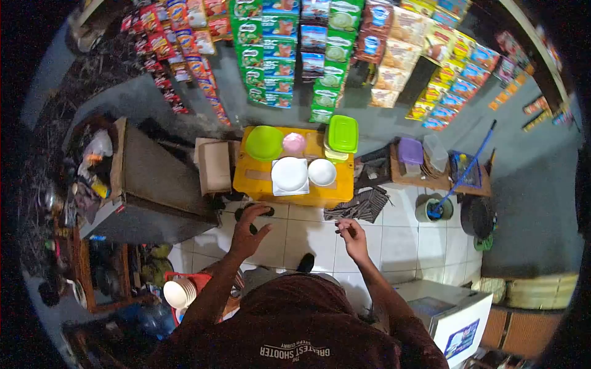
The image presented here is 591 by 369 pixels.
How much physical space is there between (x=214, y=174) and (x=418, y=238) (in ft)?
6.20

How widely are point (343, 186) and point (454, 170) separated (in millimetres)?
929

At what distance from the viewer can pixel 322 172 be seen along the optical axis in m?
1.06

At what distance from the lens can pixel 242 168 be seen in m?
1.13

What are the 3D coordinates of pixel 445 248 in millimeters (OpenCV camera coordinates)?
(1528, 617, 1489)

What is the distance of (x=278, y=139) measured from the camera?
1.14 meters

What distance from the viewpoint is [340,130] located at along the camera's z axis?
3.039ft

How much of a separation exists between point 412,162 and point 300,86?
808mm

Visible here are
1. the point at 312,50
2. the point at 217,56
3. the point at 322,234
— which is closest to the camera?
the point at 312,50

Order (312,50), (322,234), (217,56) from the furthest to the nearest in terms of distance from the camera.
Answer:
(322,234), (217,56), (312,50)

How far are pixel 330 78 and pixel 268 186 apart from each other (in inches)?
28.57

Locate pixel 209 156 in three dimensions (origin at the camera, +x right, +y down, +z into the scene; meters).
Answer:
(-0.710, -0.260, 1.333)

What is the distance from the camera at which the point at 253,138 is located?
1140mm

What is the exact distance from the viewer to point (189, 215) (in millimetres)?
1384

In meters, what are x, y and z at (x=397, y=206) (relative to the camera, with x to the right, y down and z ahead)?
(0.892, 0.147, 1.572)

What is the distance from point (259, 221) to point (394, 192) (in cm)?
121.9

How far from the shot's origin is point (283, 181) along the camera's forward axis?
1.04 metres

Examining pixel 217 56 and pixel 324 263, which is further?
pixel 324 263

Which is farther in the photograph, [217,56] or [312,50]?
[217,56]

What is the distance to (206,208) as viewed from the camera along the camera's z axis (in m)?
1.41

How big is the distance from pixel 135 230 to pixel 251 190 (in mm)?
1142

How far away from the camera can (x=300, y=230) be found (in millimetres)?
1510

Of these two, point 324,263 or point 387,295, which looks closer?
point 387,295
